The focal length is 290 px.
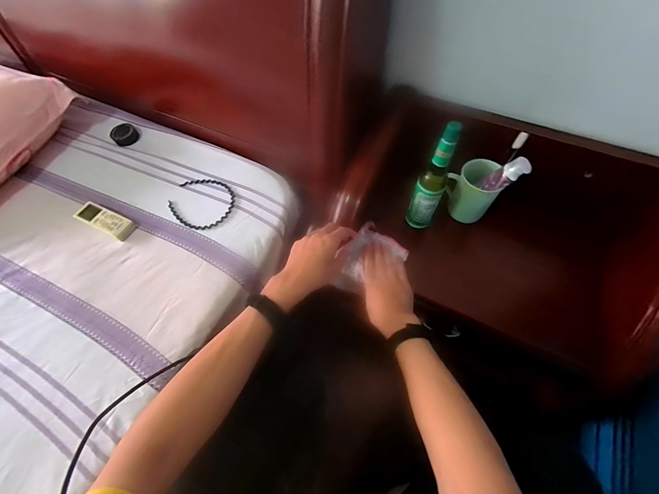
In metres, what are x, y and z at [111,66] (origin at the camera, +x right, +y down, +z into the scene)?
(-0.688, -0.569, 0.927)

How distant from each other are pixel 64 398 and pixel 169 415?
289 millimetres

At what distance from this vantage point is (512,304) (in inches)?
29.18

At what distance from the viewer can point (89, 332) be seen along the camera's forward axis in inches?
19.98

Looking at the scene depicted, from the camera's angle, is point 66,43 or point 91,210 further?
point 66,43

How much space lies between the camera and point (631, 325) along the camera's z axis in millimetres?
447

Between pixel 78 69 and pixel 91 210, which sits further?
pixel 78 69

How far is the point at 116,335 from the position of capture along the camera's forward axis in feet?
1.650

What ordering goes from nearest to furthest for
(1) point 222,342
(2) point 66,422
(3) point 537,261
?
(1) point 222,342 < (2) point 66,422 < (3) point 537,261

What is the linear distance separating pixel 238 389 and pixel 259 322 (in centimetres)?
8.2

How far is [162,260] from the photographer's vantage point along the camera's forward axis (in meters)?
0.569

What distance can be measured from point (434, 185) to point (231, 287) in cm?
40.1

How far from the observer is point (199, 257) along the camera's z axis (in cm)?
56.5

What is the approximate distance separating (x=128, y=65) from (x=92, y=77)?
11.5 centimetres

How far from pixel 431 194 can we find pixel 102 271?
0.629 metres

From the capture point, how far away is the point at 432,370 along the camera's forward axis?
1.205ft

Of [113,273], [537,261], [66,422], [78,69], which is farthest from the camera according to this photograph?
[78,69]

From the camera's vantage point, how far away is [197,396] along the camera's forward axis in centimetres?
32.7

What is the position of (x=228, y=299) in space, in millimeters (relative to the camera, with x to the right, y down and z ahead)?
(-181, 95, 529)

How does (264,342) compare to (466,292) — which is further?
(466,292)

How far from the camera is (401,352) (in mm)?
403

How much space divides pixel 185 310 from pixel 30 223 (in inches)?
16.29

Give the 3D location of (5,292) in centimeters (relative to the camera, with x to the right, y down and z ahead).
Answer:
(-59.1, 8.3, 53.8)
